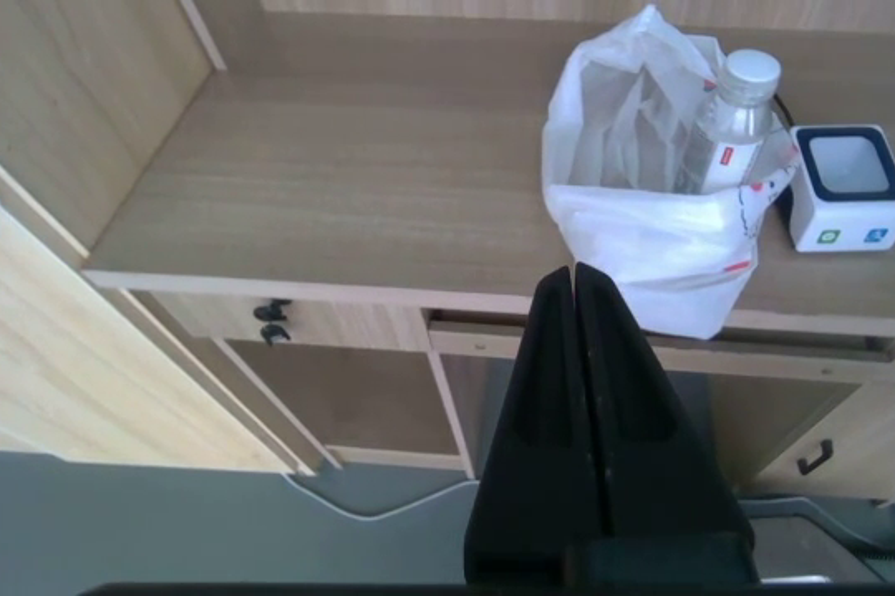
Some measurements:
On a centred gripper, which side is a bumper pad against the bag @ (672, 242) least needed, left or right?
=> left
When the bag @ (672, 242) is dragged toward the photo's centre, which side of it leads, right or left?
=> left
